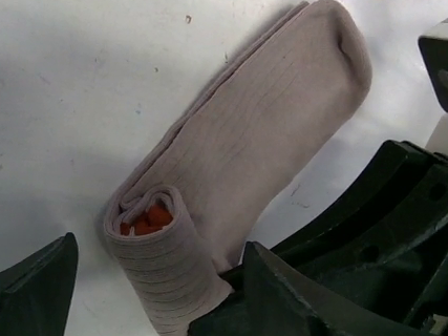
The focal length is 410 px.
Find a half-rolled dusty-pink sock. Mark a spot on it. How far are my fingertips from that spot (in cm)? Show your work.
Where the fingertips would meet: pixel (159, 248), depth ≈ 14.9 cm
Half-rolled dusty-pink sock: pixel (257, 125), depth ≈ 19.6 cm
Ahead = object depth - fingertip depth = 19.6 - 14.9 = 4.7 cm
Right of the fingertips ≈ 4.5 cm
Down from the fingertips ≈ -5.3 cm
Total distance = √(ahead² + right² + down²) = √(4.7² + 4.5² + (-5.3)²) = 8.4 cm
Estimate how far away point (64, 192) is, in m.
0.15
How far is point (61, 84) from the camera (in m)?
0.14
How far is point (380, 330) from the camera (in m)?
0.07
